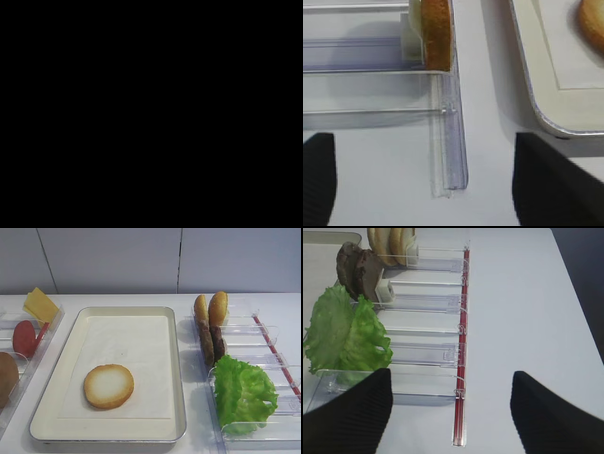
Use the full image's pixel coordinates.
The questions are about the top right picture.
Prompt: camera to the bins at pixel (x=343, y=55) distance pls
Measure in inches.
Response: 13 inches

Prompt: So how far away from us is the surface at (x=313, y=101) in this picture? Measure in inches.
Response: 12 inches

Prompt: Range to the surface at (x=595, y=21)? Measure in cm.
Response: 34 centimetres

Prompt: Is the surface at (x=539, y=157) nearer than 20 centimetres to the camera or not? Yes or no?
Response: yes

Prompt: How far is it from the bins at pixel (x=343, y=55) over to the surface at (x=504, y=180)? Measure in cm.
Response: 18 centimetres

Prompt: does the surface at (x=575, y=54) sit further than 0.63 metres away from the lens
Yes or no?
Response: no

